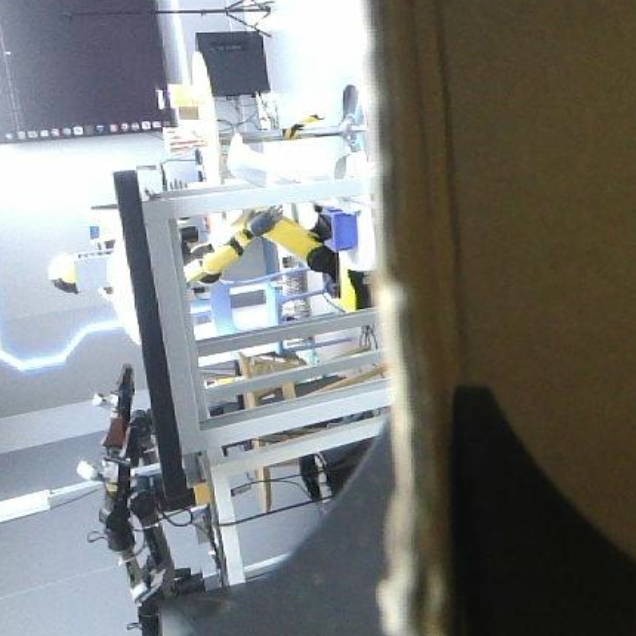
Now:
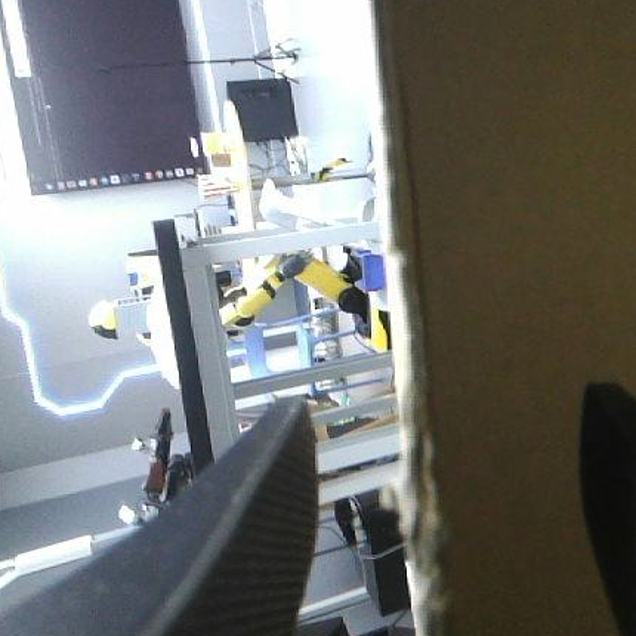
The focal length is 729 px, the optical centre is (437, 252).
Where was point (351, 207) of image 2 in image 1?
[323, 165]
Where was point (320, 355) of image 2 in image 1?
[288, 314]
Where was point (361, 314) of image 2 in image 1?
[331, 273]
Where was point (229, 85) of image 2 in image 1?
[199, 36]
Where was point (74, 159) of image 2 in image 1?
[36, 108]
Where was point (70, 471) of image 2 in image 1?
[30, 425]
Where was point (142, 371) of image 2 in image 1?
[104, 327]
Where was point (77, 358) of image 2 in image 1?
[38, 312]
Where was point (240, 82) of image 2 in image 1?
[210, 33]
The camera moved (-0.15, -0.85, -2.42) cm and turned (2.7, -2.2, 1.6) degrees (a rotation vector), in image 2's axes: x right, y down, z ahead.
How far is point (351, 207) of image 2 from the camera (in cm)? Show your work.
In image 1: (323, 165)
Lens distortion: small
With the camera's turn undone = (323, 165) rotated by (-2.7, 2.2, -1.6) degrees = (350, 203)
Parallax in y = 203 - 207 = -4 px, too small to triangulate
Depth: about 341.0 cm
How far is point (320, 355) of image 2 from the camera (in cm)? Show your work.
In image 1: (288, 314)
Lens distortion: small
With the camera's turn undone = (288, 314) rotated by (-2.7, 2.2, -1.6) degrees = (319, 352)
Parallax in y = 352 - 355 = -3 px, too small to triangulate
Depth: about 410.2 cm
